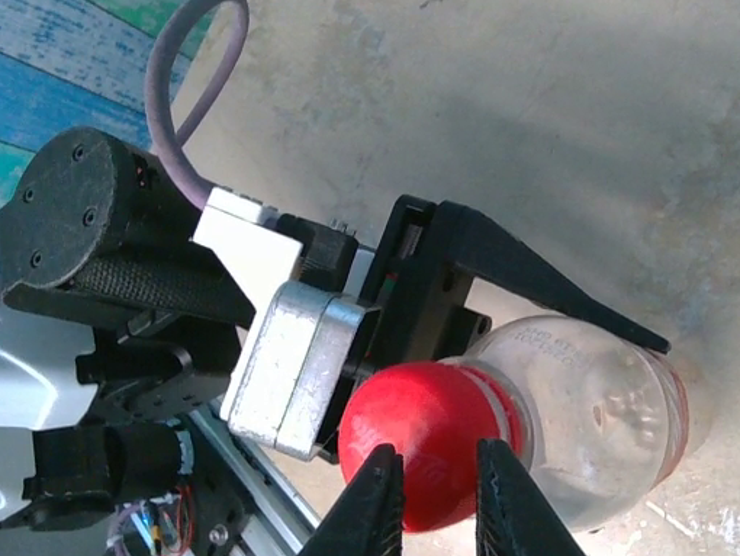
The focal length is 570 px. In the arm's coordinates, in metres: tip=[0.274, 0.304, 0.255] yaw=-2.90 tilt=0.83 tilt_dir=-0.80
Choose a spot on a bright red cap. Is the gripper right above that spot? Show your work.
Bright red cap: pixel (418, 433)
Spot straight below the gripper: (445, 471)
Offset right in the image ~ -0.005 m
Offset up in the image ~ 0.006 m
Image right, in the arm's axes = (cos(yaw), sin(yaw)) = (cos(-2.90), sin(-2.90)) = (-0.971, -0.239)
Image up, in the arm's axes = (-sin(yaw), cos(yaw)) = (0.239, -0.971)
Move = offset right * image right + offset up * image up = -0.005 * (-0.971, -0.239) + 0.006 * (0.239, -0.971) = (0.006, -0.005) m
Target = tip + move = (0.274, 0.304) + (0.006, -0.005) = (0.280, 0.299) m
Distance to move = sqrt(0.006**2 + (-0.005)**2) = 0.008 m
Lined up (within 0.02 m)? 0.008 < 0.02, so yes
